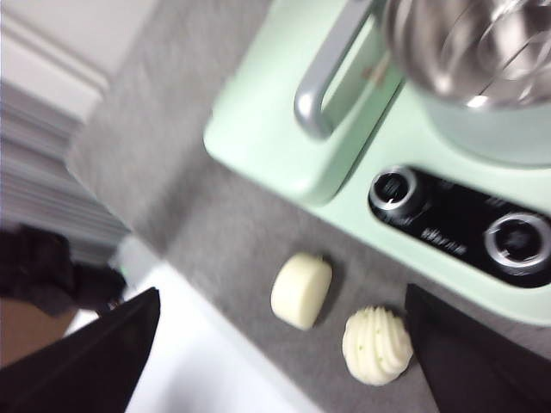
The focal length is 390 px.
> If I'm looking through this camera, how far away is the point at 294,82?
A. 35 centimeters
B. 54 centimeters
A. 35 centimeters
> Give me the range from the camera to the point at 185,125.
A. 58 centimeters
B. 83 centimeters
A. 58 centimeters
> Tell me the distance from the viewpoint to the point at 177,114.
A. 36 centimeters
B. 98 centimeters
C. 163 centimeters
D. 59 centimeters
D. 59 centimeters
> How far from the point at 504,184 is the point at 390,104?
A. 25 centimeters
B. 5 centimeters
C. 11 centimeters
C. 11 centimeters
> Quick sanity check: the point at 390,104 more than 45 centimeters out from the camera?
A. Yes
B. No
B. No
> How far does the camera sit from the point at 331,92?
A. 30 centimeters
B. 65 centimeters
A. 30 centimeters
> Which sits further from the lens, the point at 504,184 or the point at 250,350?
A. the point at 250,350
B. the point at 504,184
A. the point at 250,350
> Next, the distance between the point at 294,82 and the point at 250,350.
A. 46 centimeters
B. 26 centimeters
B. 26 centimeters
